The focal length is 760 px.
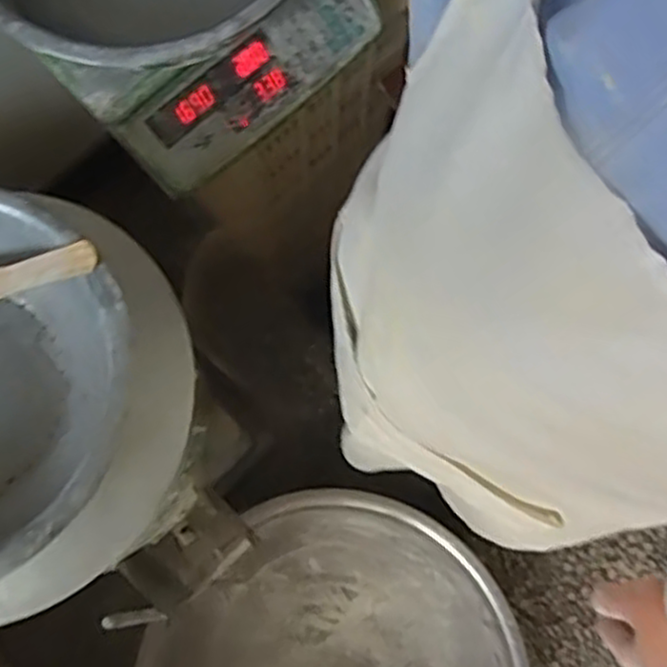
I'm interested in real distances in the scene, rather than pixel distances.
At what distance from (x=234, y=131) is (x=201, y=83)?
0.196ft

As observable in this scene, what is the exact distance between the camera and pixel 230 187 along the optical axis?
103.1 cm

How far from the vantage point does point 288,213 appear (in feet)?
3.86

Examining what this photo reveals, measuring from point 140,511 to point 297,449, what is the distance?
2.388 feet

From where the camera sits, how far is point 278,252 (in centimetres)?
126.3

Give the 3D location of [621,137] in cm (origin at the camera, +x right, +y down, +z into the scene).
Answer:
(7.9, -5.4, 20.4)

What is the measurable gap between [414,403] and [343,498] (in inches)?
28.70

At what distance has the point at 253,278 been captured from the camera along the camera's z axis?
1298mm

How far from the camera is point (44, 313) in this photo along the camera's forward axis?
0.65 m

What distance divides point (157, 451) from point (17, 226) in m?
0.22

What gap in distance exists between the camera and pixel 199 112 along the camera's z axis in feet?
2.52

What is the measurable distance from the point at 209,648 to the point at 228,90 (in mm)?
910

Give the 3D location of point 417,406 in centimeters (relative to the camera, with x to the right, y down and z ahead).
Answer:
(5.1, 4.3, 46.6)

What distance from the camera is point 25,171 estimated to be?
117.6 centimetres

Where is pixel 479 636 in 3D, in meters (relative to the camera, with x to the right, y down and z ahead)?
(0.230, 0.474, 1.252)

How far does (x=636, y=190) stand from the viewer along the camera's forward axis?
21.0 centimetres

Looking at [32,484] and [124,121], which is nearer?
[32,484]

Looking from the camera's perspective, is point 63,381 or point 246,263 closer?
point 63,381

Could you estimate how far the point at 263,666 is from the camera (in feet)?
4.21

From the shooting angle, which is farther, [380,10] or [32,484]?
[380,10]

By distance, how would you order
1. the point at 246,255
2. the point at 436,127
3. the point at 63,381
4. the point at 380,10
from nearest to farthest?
the point at 436,127
the point at 63,381
the point at 380,10
the point at 246,255

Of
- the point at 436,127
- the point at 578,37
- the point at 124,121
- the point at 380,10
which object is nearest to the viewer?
the point at 578,37

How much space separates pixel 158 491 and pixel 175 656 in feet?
2.36
